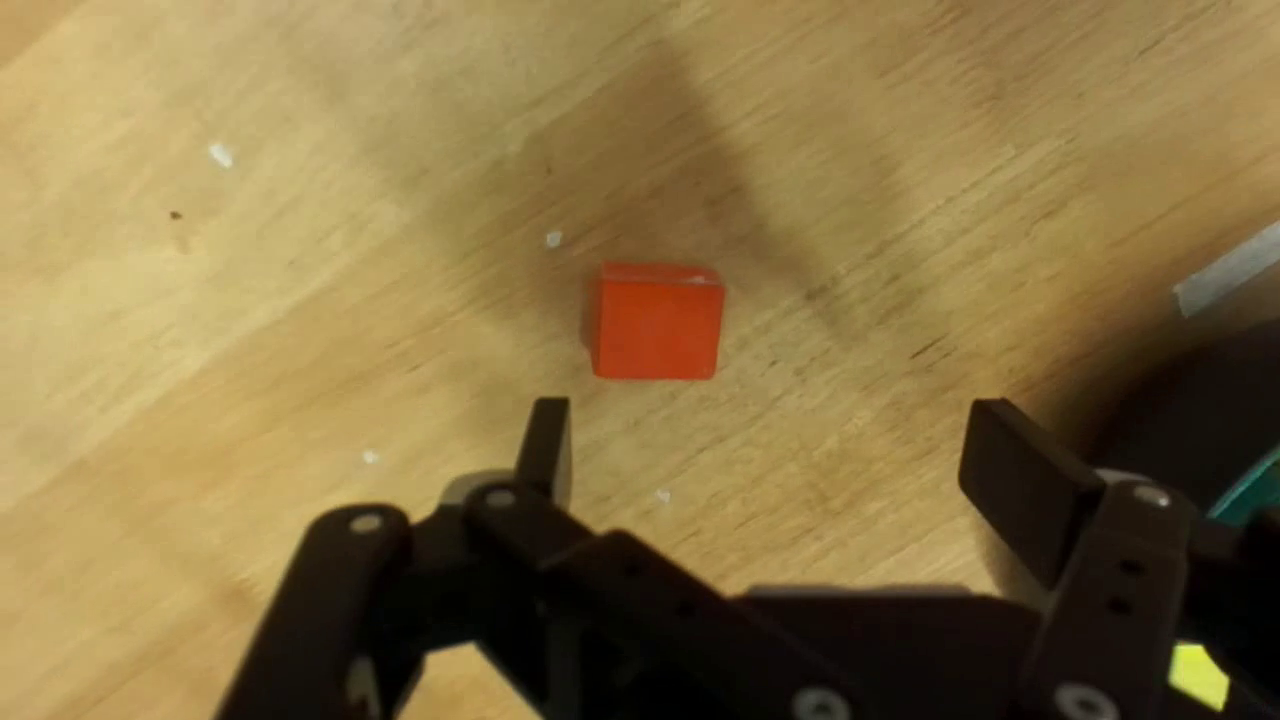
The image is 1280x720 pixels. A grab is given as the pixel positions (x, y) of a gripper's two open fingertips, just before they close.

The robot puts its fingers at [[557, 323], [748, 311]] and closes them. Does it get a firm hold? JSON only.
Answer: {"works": true}

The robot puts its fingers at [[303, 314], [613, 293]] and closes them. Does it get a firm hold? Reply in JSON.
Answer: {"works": false, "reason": "finger_hits_object"}

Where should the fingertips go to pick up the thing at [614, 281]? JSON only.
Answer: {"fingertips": [[552, 306], [748, 320]]}

